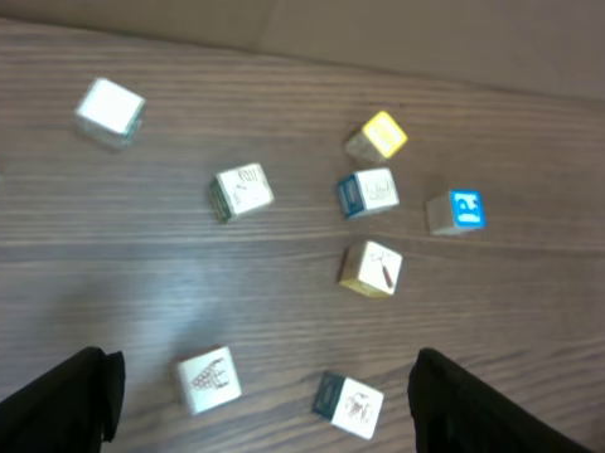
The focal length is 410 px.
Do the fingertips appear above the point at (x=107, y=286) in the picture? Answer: No
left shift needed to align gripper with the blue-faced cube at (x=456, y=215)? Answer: No
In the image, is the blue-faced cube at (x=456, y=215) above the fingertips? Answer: Yes
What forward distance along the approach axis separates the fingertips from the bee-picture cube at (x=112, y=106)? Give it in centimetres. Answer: Approx. 20.2 centimetres
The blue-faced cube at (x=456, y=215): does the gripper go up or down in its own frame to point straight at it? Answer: Down
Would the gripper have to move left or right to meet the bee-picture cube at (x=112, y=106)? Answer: Left
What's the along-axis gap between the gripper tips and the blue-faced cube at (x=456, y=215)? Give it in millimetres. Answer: Approx. 228 millimetres
